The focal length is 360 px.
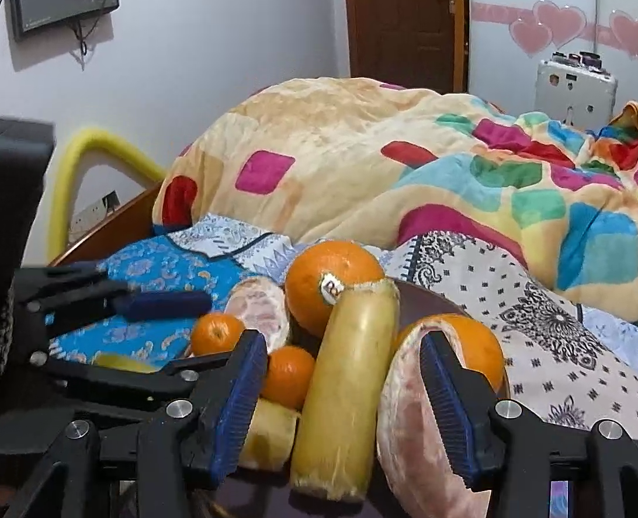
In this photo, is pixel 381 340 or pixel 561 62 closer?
pixel 381 340

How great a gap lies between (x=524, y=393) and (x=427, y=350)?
12.1 centimetres

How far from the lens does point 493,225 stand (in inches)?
14.81

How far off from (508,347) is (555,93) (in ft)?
4.839

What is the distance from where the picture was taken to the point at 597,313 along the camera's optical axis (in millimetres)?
302

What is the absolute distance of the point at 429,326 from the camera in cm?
15.6

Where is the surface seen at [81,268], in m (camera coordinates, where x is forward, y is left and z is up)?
(0.172, 0.135, -0.006)

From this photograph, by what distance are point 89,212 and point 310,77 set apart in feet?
5.589

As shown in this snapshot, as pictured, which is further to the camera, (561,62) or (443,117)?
(561,62)

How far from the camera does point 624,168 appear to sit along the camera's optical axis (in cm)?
58.9

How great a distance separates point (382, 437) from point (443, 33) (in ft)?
8.323

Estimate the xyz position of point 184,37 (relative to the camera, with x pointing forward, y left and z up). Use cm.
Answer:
(126.5, 59.4, 94.3)

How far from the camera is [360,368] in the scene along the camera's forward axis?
6.03 inches

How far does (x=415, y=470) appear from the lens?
114 mm

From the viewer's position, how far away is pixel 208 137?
67.7cm

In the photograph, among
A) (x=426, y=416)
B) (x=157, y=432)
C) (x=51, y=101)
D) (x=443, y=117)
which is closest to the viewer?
(x=157, y=432)

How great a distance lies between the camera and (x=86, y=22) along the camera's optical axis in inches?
33.34

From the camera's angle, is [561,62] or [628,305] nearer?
[628,305]

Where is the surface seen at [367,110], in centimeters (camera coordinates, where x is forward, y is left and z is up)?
(73.4, -10.3, 32.3)

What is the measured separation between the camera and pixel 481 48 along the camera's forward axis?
1.490 metres

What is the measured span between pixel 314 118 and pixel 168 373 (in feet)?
2.016

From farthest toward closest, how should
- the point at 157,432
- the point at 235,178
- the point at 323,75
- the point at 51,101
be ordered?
the point at 323,75
the point at 51,101
the point at 235,178
the point at 157,432

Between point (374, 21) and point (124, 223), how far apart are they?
2.340 metres
